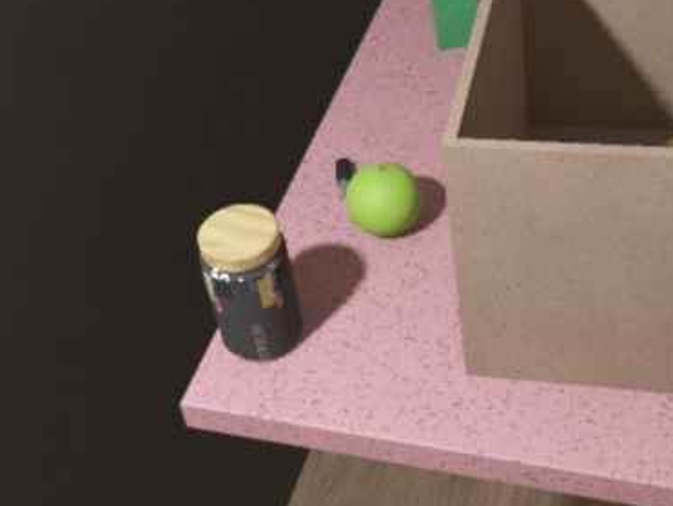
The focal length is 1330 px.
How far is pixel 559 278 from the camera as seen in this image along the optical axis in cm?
89.8

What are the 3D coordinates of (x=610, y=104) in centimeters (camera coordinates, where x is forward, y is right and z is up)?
(114.8, 23.7, 12.8)

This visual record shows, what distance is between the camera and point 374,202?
1.071 meters

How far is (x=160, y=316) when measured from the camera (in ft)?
5.133

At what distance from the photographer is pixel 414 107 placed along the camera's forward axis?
1.230 metres

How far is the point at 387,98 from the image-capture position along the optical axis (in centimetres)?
124.6

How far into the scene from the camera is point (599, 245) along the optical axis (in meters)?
0.868

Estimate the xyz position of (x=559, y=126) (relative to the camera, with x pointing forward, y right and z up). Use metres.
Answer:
(1.178, 0.198, 0.112)

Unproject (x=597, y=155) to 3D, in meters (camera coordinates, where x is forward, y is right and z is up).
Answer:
(0.816, 0.160, 0.060)

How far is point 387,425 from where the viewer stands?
96.7 centimetres

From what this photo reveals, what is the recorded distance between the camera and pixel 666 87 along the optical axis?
1.123 metres

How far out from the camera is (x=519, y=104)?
112.8 cm
